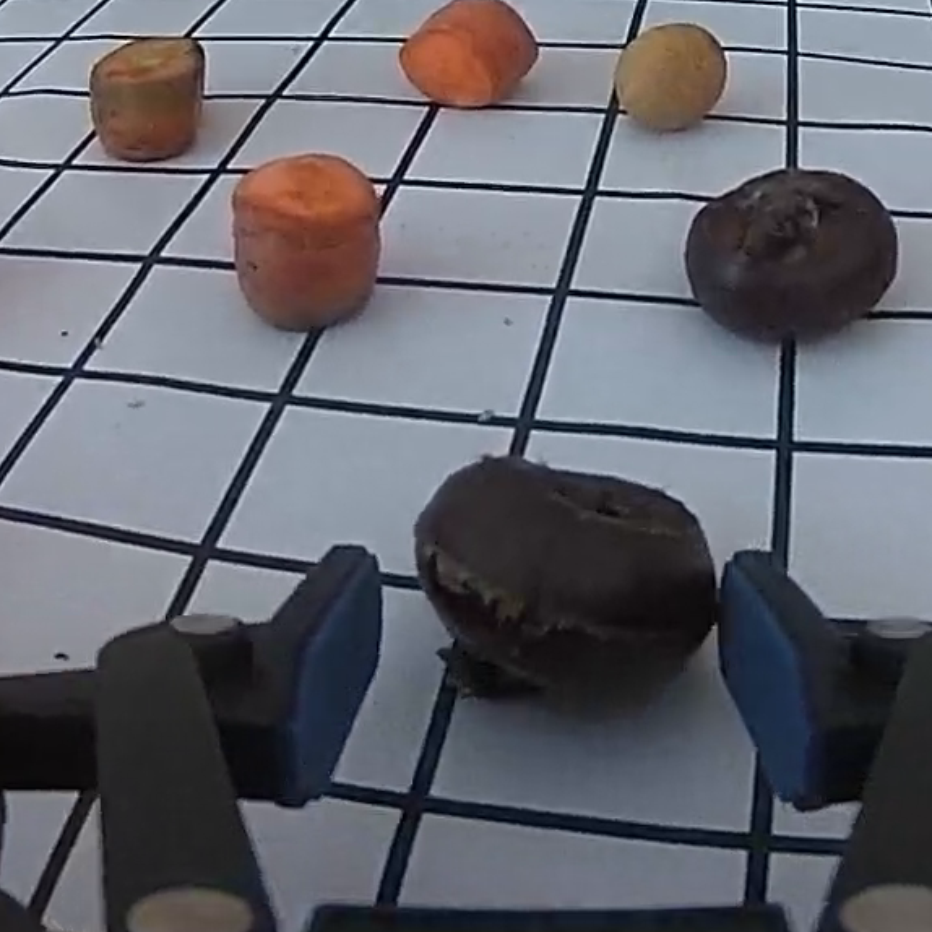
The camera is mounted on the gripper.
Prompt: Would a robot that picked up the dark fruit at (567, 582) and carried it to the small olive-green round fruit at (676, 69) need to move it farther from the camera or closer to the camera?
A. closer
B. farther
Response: B.

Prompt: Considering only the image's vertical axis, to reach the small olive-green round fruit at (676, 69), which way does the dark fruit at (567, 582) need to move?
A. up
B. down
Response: A.

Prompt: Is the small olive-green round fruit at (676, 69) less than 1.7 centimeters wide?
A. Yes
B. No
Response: B.

